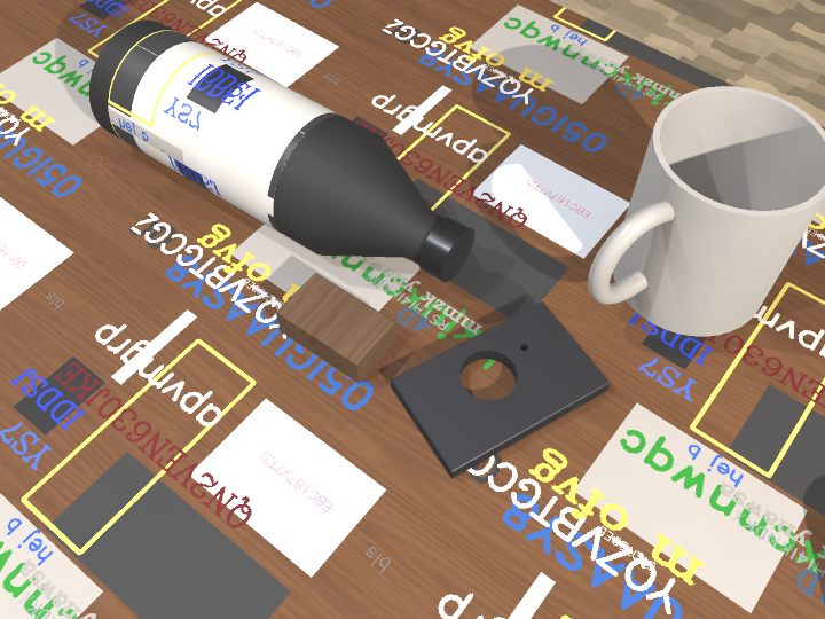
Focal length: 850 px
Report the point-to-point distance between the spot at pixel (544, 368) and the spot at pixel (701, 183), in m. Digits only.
0.14
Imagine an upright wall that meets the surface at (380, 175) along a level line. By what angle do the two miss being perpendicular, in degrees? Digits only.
27
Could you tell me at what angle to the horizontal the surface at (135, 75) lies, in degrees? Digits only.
32
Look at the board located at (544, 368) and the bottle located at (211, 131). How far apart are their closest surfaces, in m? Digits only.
0.03
